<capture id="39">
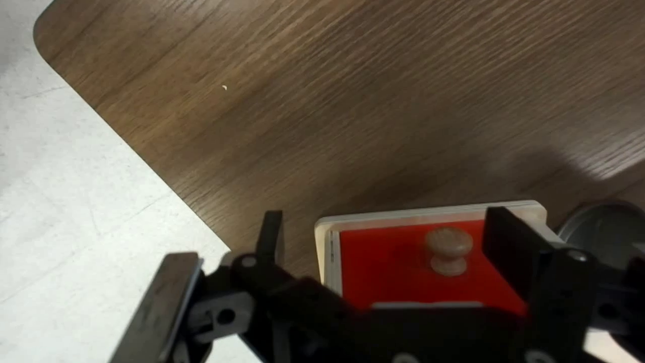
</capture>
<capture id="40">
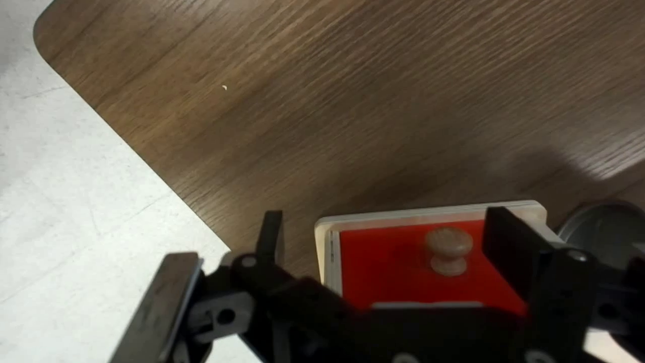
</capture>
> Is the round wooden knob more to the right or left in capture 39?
right
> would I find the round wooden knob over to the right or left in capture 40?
right
